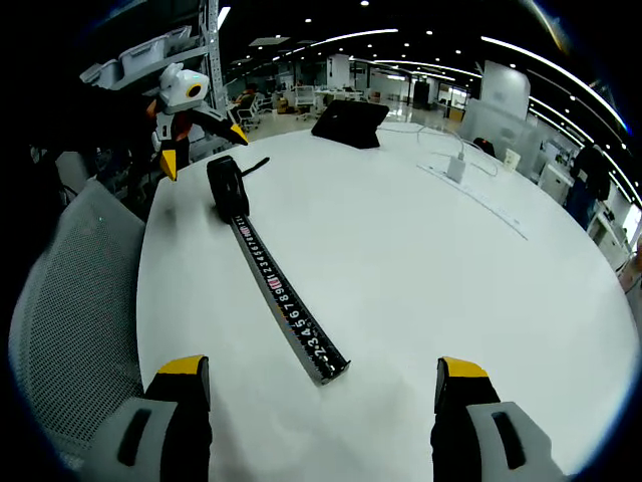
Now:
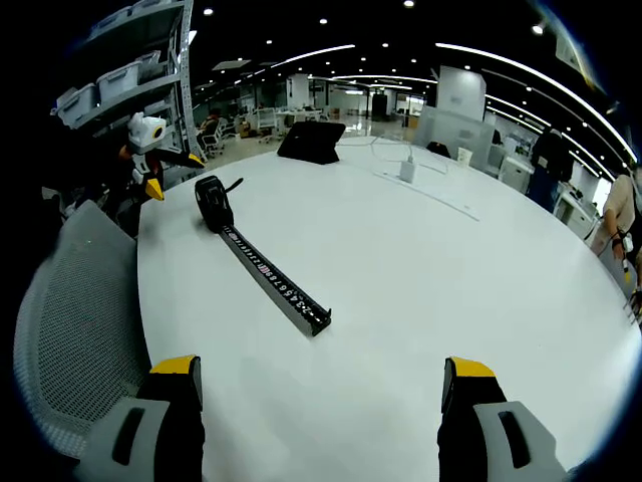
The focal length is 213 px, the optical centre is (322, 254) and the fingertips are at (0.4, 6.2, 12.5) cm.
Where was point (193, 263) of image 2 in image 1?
[200, 257]
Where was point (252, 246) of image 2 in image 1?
[262, 243]
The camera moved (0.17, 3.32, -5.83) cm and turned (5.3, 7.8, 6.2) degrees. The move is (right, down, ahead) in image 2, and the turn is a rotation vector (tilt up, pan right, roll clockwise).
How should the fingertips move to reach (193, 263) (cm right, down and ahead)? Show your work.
Match in image 1: (200, 257)
Lens distortion: too large to triangulate
Depth ≈ 27.0 cm
Right of the camera ≈ -19.0 cm
Down from the camera ≈ 1.3 cm
Offset = (right, down, depth) − fingertips = (-19.0, 1.3, 27.0) − (0.4, 6.2, 12.5) = (-19.4, -4.9, 14.5) cm
Is that point where the fingertips would close? no
